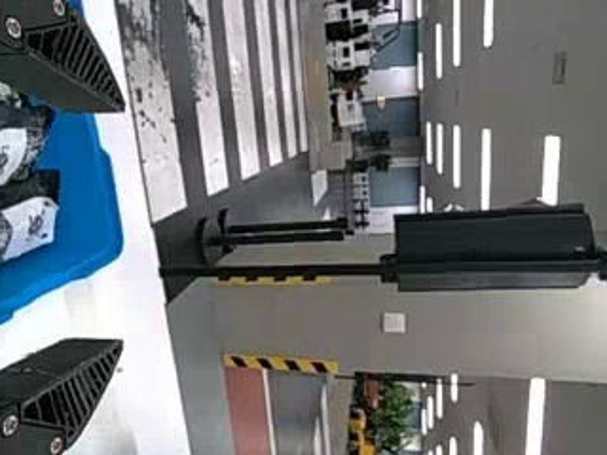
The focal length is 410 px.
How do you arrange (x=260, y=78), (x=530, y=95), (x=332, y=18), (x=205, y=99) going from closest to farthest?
(x=205, y=99), (x=260, y=78), (x=530, y=95), (x=332, y=18)

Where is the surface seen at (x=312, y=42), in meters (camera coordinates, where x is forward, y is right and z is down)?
(6.815, 0.129, -3.078)

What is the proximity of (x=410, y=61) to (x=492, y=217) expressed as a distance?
35.538 ft

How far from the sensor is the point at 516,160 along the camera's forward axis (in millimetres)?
4917

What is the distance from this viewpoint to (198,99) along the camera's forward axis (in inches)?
102.11

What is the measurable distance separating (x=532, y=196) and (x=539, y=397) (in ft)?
6.87

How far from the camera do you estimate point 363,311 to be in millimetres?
2545

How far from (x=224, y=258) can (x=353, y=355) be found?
3.514ft

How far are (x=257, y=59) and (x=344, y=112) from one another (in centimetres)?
555.8

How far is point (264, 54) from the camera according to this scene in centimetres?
418.6

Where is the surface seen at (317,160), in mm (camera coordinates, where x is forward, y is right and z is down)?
(7093, 228, -1159)

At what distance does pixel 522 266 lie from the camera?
5.216 feet

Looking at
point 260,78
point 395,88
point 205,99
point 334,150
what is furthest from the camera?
point 395,88

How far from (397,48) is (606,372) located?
10666 mm

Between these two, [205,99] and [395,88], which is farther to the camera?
[395,88]

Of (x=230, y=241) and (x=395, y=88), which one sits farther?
(x=395, y=88)

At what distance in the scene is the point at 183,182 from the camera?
2.35 metres

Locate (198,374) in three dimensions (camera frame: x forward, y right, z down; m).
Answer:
(2.464, -0.646, 0.900)

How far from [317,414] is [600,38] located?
551.1cm

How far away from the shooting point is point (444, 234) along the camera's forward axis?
1.69 meters

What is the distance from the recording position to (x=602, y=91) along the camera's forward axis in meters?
3.14

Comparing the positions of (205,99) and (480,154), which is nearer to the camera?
(205,99)

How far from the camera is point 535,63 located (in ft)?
14.10
